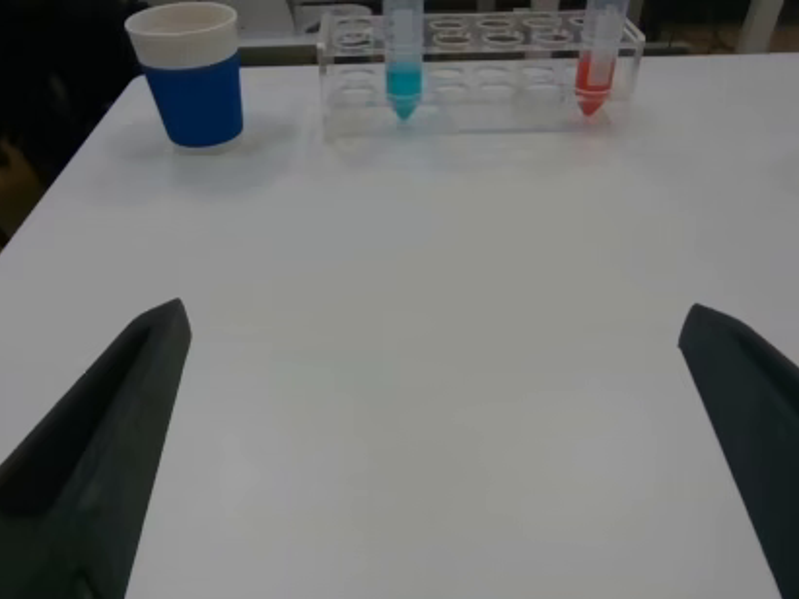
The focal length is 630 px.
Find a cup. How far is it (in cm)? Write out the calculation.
Position in the image: (183, 74)
Opposite edges: (148, 79), (237, 73)
Size in pixels = √((237 - 148)² + (79 - 73)²) = 89 px
Actual size ≈ 6.3 cm
Distance from the camera = focal length · actual size / size in pixels = 630 · 6.3 / 89 = 44.6 cm
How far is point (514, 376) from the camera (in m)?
0.31
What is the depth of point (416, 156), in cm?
47.3
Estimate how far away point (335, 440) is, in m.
0.28
